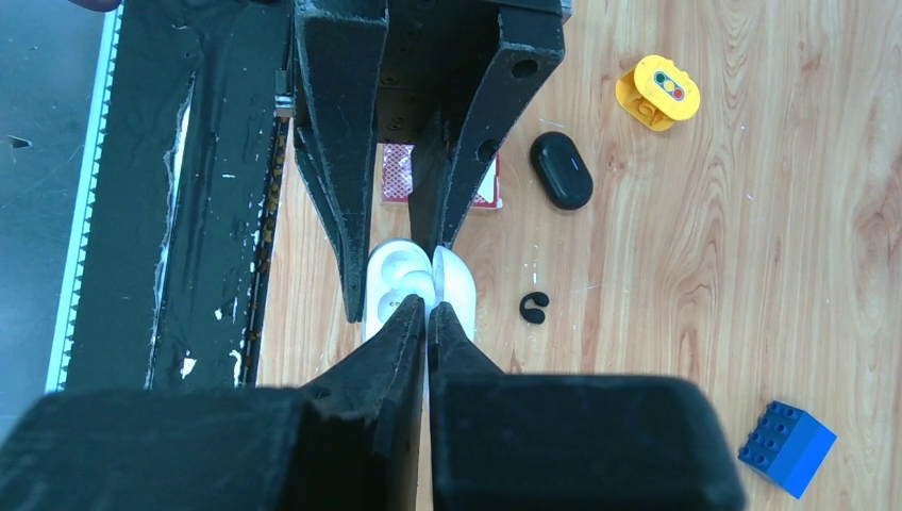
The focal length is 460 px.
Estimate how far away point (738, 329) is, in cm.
41.0
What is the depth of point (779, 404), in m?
0.404
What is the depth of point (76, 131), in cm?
32.7
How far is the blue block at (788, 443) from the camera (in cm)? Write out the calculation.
Real span ~ 6.5 cm
Opposite edges: (766, 478), (808, 414)
Span in pixels = sqrt((808 - 766)**2 + (478 - 414)**2) = 77 px
Depth = focal length * real span / span in pixels = 460 * 6.5 / 77 = 38.8 cm
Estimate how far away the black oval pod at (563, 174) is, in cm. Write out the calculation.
Real span ~ 6.5 cm
Opposite edges: (543, 134), (579, 206)
Span in pixels = sqrt((579 - 543)**2 + (206 - 134)**2) = 80 px
Depth = focal length * real span / span in pixels = 460 * 6.5 / 80 = 37.4 cm
